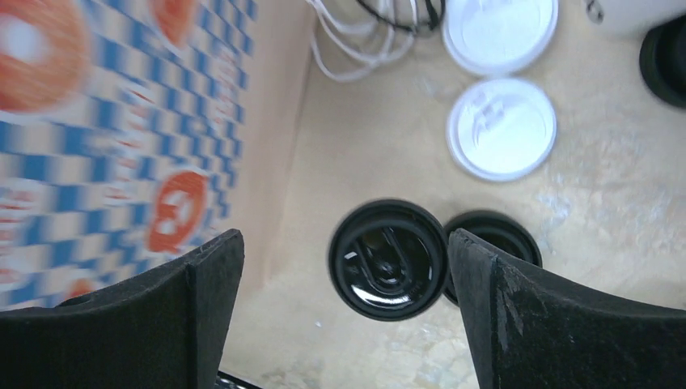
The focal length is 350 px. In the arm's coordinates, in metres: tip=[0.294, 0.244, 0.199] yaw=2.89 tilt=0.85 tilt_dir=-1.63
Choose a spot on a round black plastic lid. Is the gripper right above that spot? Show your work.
Round black plastic lid: pixel (389, 243)
Where the gripper would land: (375, 213)
Error right in the image: about 0.009 m
Error up in the image: about -0.020 m
Image right, in the arm's axes = (cos(yaw), sin(yaw)) = (cos(2.89), sin(2.89)) = (-0.969, 0.249)
Image up, in the arm's axes = (-sin(yaw), cos(yaw)) = (-0.249, -0.969)
Move = error right * image right + error up * image up = 0.009 * (-0.969, 0.249) + (-0.020) * (-0.249, -0.969) = (-0.004, 0.022) m
Goal = tip + move = (0.294, 0.244) + (-0.004, 0.022) = (0.290, 0.266) m
Distance to move = sqrt((-0.004)^2 + 0.022^2) = 0.022 m
Lined up (within 0.02 m)? 0.022 >= 0.02, so no
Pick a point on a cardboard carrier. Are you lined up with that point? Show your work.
Cardboard carrier: pixel (149, 117)
Where the gripper would land: (375, 213)
Error right in the image: about -0.097 m
Error up in the image: about 0.053 m
Image right, in the arm's axes = (cos(yaw), sin(yaw)) = (cos(2.89), sin(2.89)) = (-0.969, 0.249)
Image up, in the arm's axes = (-sin(yaw), cos(yaw)) = (-0.249, -0.969)
Move = error right * image right + error up * image up = -0.097 * (-0.969, 0.249) + 0.053 * (-0.249, -0.969) = (0.081, -0.076) m
Goal = tip + move = (0.294, 0.244) + (0.081, -0.076) = (0.375, 0.168) m
Distance to move = sqrt(0.081^2 + (-0.076)^2) = 0.111 m
Lined up (within 0.02 m)? 0.111 >= 0.02, so no
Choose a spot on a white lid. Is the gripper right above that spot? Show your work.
White lid: pixel (501, 130)
Where the gripper would land: (375, 213)
Error right in the image: about 0.095 m
Error up in the image: about 0.064 m
Image right, in the arm's axes = (cos(yaw), sin(yaw)) = (cos(2.89), sin(2.89)) = (-0.969, 0.249)
Image up, in the arm's axes = (-sin(yaw), cos(yaw)) = (-0.249, -0.969)
Move = error right * image right + error up * image up = 0.095 * (-0.969, 0.249) + 0.064 * (-0.249, -0.969) = (-0.108, -0.038) m
Goal = tip + move = (0.294, 0.244) + (-0.108, -0.038) = (0.186, 0.206) m
Distance to move = sqrt((-0.108)^2 + (-0.038)^2) = 0.114 m
Lined up (within 0.02 m)? 0.114 >= 0.02, so no
